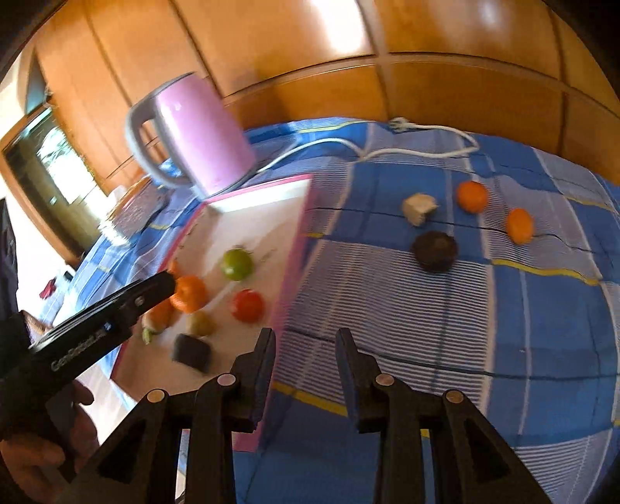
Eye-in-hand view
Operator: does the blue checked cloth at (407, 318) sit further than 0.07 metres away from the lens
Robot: yes
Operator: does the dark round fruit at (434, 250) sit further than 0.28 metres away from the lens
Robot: no
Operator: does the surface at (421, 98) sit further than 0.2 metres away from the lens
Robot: yes
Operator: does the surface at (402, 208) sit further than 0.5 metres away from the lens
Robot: no
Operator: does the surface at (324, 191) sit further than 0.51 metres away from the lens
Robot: no
